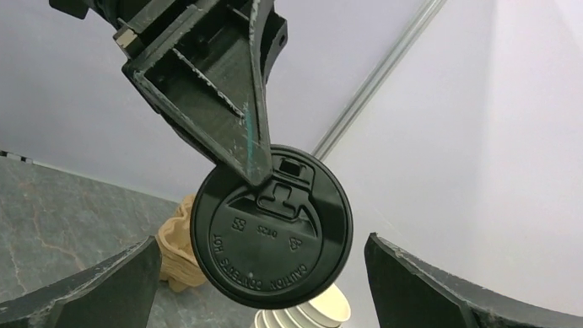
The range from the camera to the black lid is 18.9 cm.
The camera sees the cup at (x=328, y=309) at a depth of 42.9 cm.
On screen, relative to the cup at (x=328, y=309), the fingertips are higher.
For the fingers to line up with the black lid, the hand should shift 0.4 cm to the right.
